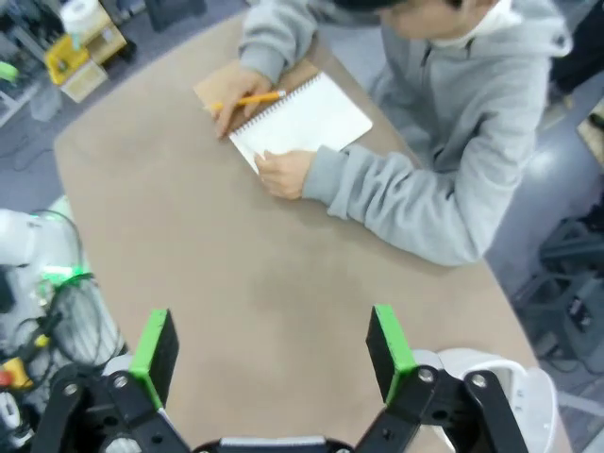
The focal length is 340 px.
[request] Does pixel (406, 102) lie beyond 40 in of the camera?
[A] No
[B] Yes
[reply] A
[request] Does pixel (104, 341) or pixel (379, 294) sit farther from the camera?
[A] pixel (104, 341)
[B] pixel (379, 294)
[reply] A
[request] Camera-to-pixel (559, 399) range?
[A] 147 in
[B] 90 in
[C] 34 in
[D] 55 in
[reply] C
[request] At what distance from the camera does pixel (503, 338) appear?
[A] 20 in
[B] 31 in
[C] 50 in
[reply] A
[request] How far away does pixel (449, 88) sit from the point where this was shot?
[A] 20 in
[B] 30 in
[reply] A
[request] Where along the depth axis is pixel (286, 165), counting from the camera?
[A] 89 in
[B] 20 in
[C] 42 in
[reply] B
